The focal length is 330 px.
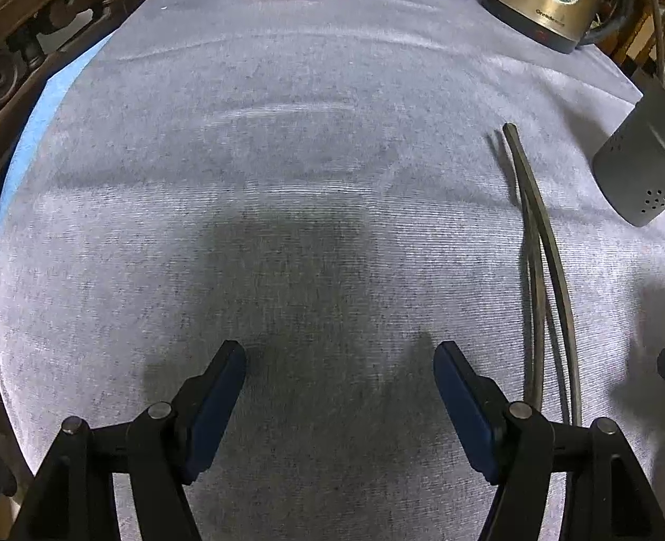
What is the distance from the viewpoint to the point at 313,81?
0.190 metres

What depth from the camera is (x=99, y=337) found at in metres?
0.118

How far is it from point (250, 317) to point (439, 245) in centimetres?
9.1

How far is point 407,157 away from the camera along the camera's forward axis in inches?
6.60

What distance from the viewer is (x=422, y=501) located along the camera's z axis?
104 millimetres

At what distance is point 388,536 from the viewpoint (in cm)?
9.7

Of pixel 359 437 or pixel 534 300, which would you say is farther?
pixel 534 300

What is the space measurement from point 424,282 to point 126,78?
10.45 inches

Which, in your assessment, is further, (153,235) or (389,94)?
(389,94)

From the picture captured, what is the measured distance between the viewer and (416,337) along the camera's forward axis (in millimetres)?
130

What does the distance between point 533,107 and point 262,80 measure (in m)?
0.215

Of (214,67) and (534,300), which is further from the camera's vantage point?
(214,67)

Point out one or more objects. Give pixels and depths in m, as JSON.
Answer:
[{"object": "grey tablecloth", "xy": [285, 195], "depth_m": 0.152}, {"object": "dark chopsticks", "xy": [538, 291], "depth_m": 0.135}]

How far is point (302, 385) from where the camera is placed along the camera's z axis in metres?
0.120

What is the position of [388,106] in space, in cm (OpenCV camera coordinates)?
(3.5, -10.4, 18.5)

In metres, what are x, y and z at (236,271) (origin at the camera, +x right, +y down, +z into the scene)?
(-0.041, 0.000, 0.136)

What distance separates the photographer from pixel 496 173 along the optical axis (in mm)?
170

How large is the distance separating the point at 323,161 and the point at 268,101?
63 mm
